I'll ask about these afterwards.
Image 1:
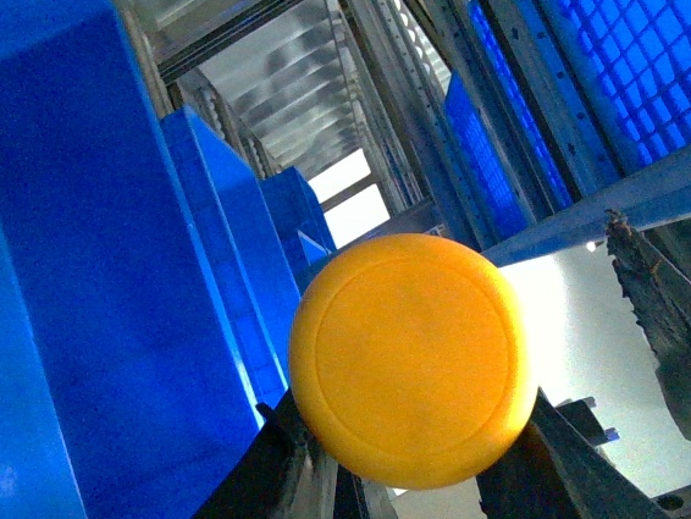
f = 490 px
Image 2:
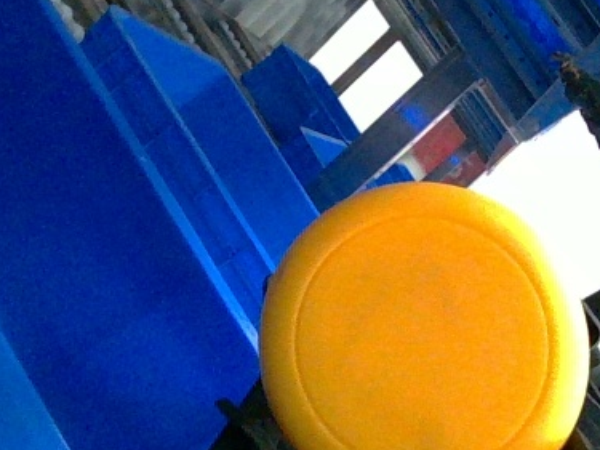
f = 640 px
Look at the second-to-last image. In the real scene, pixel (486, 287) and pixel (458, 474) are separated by 3 centimetres, point to point.
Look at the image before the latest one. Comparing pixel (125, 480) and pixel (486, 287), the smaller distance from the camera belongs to pixel (486, 287).
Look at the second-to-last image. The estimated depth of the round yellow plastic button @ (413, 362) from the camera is 7 centimetres.
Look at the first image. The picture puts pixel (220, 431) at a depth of 42 centimetres.
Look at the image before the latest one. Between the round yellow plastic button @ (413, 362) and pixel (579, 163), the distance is 40 centimetres.
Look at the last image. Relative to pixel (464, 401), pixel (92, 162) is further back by 41 centimetres.
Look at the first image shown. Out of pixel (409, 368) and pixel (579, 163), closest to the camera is pixel (409, 368).
